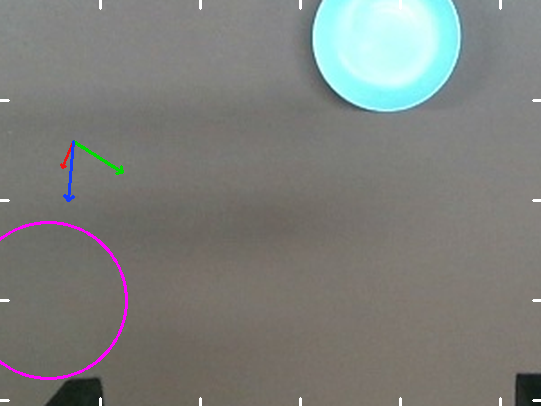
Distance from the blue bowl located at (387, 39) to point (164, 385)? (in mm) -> Approximately 395 mm.
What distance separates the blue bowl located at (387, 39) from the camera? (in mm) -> Approximately 579 mm.
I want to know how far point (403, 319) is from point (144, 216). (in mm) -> Approximately 258 mm.
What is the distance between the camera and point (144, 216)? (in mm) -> Approximately 664 mm.
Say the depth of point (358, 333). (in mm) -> Approximately 664 mm.
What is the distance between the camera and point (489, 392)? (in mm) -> Approximately 661 mm.
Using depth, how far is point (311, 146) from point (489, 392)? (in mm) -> Approximately 291 mm.
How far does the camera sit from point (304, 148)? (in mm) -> Approximately 623 mm.
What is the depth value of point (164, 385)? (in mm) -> Approximately 710 mm.
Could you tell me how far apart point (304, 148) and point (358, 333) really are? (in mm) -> Approximately 184 mm.
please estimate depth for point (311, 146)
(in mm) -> Approximately 622 mm.
